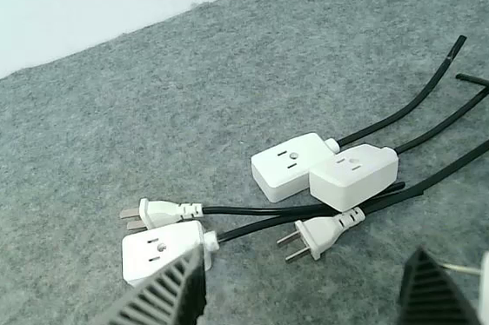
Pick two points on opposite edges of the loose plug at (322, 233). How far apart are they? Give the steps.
Physical size ≈ 1.9 cm
Opposite edges: (319, 217), (326, 251)
Size in pixels = sqrt((326 - 319)^2 + (251 - 217)^2) = 35 px
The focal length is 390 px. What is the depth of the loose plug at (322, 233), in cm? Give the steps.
Distance from the camera = focal length * physical size / size in pixels = 390 * 1.9 / 35 = 21.2 cm
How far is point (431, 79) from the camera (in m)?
0.279
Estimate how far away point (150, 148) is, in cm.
29.4
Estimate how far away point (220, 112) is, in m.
0.302
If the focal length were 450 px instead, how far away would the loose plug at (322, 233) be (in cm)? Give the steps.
Distance from the camera = focal length * physical size / size in pixels = 450 * 1.9 / 35 = 24.4 cm
